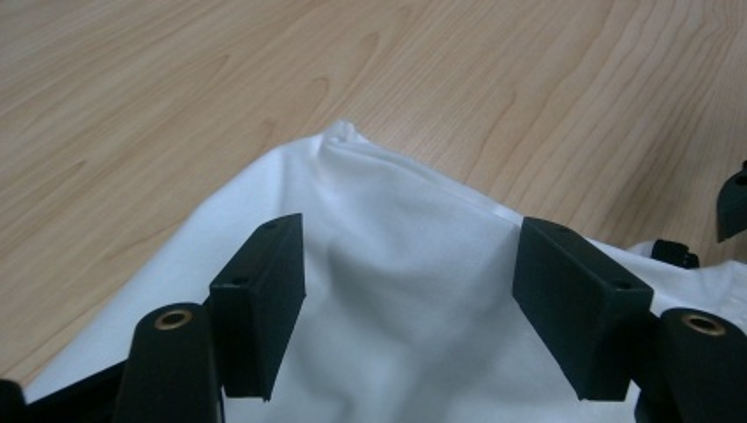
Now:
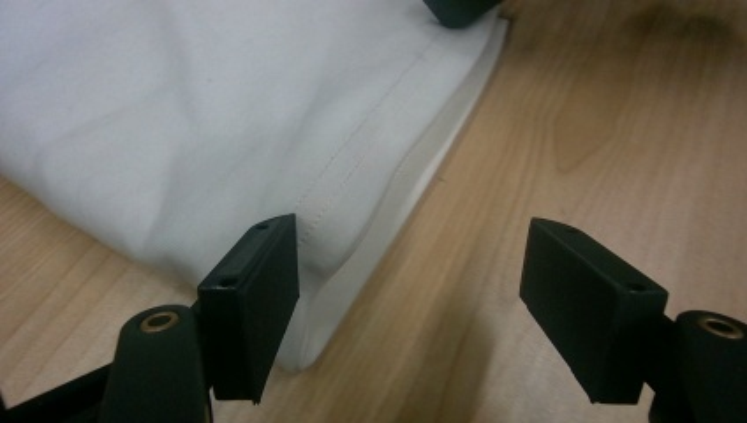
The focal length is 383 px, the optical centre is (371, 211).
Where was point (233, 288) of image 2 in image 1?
on the gripper
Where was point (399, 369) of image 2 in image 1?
out of view
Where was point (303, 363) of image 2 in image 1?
out of view
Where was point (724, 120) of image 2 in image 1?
out of view
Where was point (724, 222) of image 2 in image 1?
out of view
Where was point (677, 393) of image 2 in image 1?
on the gripper
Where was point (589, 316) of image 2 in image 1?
on the gripper
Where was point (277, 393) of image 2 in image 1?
out of view
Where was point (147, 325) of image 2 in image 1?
on the gripper
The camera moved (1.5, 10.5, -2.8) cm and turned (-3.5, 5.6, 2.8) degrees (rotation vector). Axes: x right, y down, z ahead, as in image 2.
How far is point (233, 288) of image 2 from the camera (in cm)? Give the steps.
Match in image 1: it moves with the camera, so can't triangulate
Estimated depth: about 6.3 cm
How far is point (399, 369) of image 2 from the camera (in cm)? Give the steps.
Match in image 1: out of view, so can't triangulate
Estimated depth: about 10.8 cm
